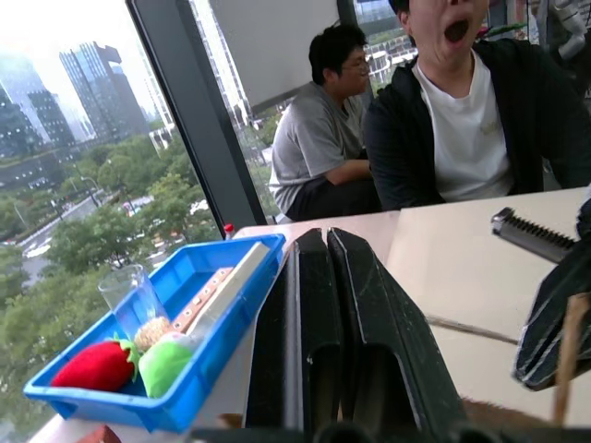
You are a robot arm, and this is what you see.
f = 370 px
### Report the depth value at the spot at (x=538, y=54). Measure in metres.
About 0.80 metres

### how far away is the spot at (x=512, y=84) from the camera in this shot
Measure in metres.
About 0.79 metres

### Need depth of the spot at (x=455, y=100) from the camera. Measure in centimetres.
About 82 centimetres

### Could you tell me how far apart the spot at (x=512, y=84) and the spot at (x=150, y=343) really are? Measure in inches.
About 34 inches

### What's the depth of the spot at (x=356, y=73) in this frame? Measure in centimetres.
About 123 centimetres

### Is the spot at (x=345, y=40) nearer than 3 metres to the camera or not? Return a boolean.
True

